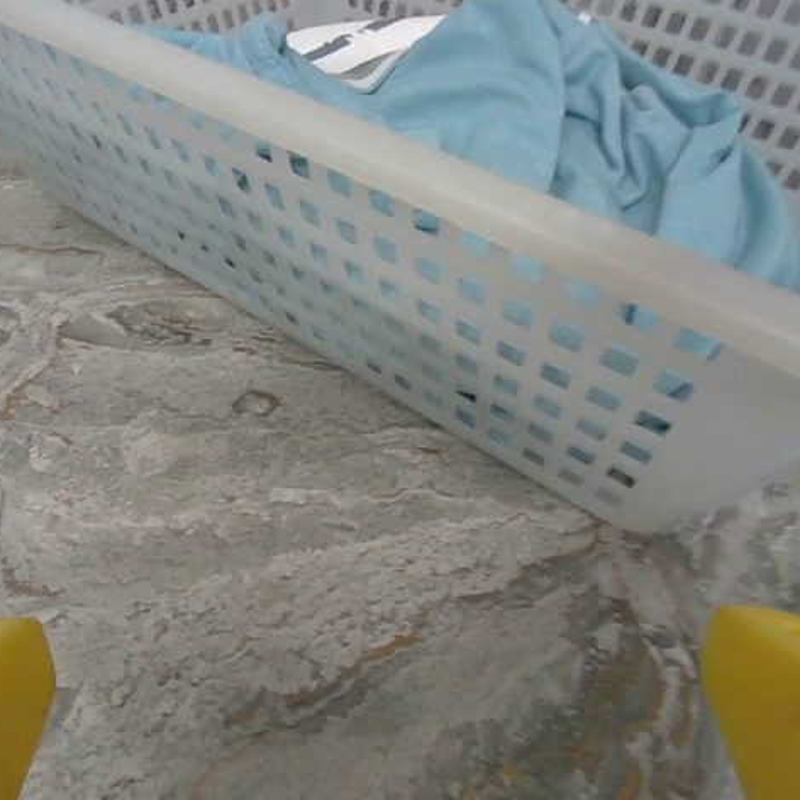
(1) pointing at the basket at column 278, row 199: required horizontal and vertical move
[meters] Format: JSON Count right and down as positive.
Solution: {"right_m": -0.02, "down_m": -0.05}
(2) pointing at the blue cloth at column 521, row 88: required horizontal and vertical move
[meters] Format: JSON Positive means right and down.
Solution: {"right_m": 0.05, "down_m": -0.07}
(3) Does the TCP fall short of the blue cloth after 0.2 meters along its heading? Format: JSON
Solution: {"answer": false}
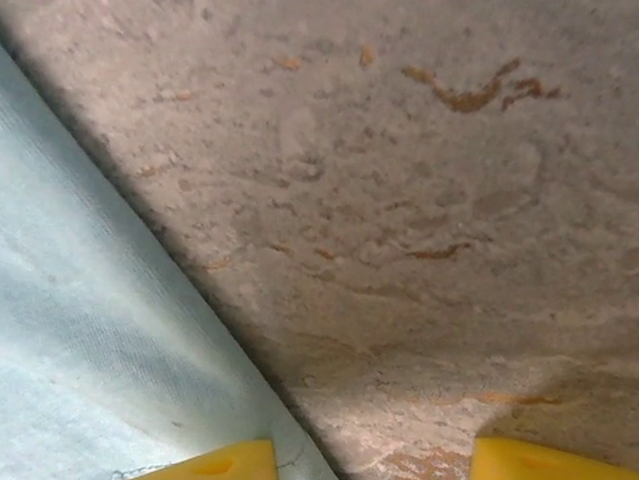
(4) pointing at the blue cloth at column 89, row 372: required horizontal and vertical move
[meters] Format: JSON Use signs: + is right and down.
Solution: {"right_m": -0.05, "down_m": -0.01}
